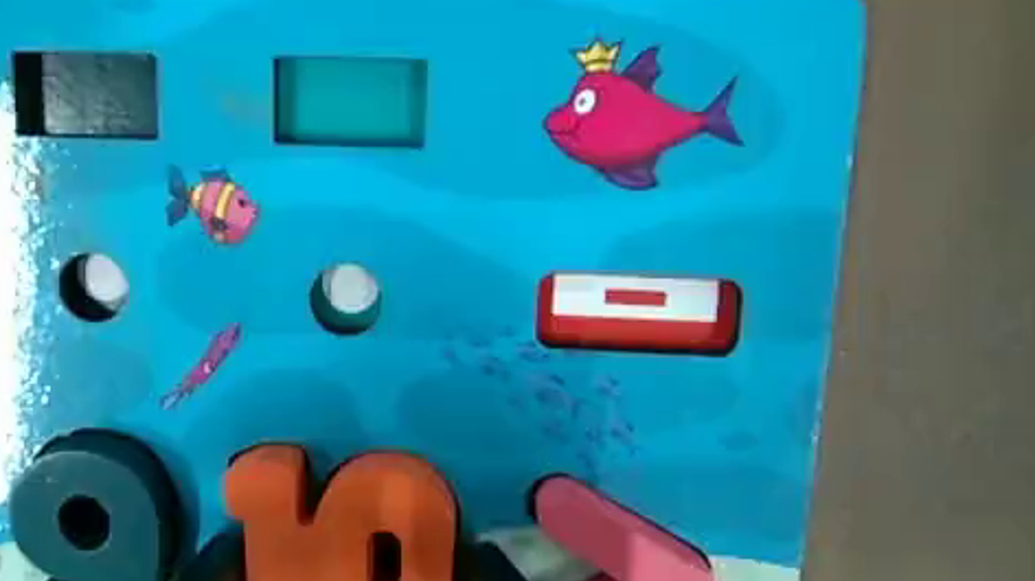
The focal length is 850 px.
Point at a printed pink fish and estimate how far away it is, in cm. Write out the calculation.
Position in the image: (222, 204)
Edge pixels: (169, 202), (256, 210)
Size in pixels = √((256 − 169)² + (210 − 202)²) = 87 px
Actual size ≈ 1.5 cm
Depth = focal length × actual size ÷ size in pixels = 850 × 1.5 ÷ 87 = 14.7 cm
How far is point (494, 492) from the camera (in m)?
0.15
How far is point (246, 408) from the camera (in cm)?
15.0
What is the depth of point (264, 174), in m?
0.14
